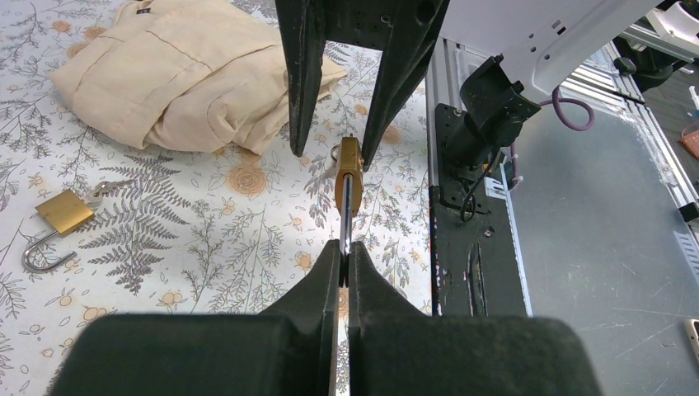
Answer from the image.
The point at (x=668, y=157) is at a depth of 740 millimetres.
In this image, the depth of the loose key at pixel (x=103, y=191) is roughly 356 millimetres.
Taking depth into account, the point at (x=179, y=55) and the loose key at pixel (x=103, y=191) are 171 millimetres apart.
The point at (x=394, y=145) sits 518 millimetres from the camera.
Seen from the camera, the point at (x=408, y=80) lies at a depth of 202 millimetres.
